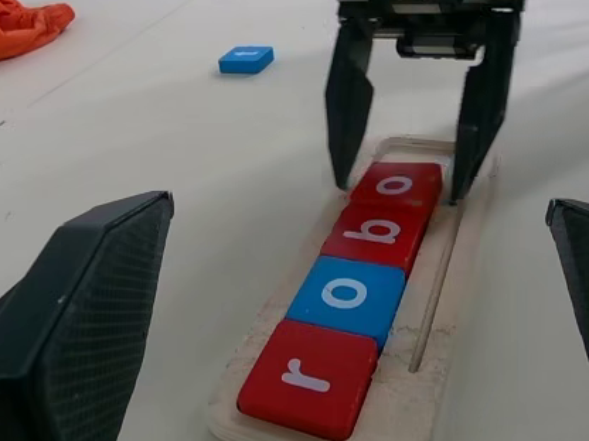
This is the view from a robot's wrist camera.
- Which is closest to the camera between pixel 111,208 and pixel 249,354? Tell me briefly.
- That's pixel 111,208.
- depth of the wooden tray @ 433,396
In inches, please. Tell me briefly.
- Close to 5.8 inches.
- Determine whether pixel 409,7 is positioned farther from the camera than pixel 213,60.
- Nope.
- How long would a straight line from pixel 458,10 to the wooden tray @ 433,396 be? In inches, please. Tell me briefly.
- About 5.0 inches.
